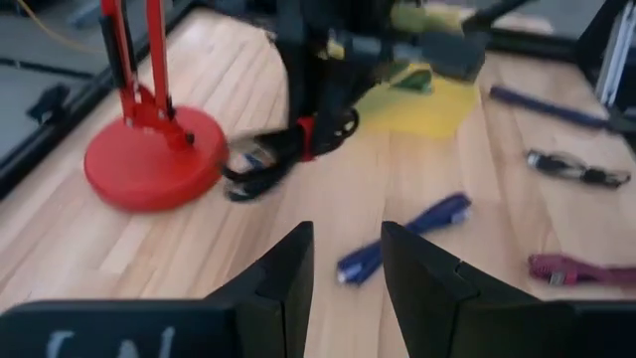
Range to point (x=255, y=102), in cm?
45.1

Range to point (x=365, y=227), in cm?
33.5

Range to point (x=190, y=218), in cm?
32.6

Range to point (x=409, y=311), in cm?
8.1

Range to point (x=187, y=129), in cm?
36.8

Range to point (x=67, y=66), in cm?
200.1

